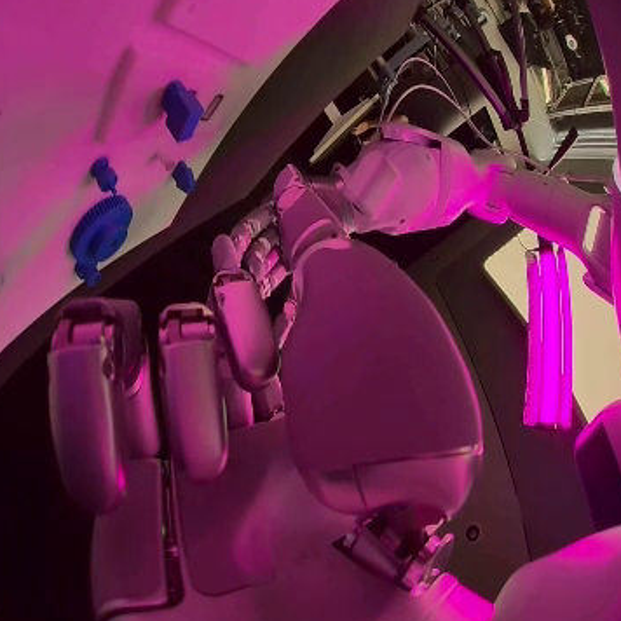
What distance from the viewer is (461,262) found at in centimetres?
231.9

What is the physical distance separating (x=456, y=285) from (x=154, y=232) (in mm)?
2600

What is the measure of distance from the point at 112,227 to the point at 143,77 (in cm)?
11.2

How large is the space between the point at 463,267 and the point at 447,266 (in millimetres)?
221

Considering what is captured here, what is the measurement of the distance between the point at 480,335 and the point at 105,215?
7.336 ft

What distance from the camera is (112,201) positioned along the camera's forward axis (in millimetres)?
137

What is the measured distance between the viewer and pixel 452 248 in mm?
2551

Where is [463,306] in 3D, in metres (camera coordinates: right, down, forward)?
(1.458, -0.006, 2.003)

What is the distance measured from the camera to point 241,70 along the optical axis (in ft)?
0.481

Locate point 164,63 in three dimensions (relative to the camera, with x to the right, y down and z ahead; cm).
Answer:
(-7.8, -10.7, 8.3)

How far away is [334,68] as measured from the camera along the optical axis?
311 millimetres

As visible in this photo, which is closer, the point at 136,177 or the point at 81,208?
the point at 81,208

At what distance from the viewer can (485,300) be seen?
1825 millimetres

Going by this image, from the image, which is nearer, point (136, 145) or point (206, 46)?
point (206, 46)

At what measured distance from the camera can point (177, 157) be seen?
0.187m

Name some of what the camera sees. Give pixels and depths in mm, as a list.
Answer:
- gear (100, 232): 137 mm

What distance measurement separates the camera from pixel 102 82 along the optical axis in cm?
6.2

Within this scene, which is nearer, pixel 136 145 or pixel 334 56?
pixel 136 145
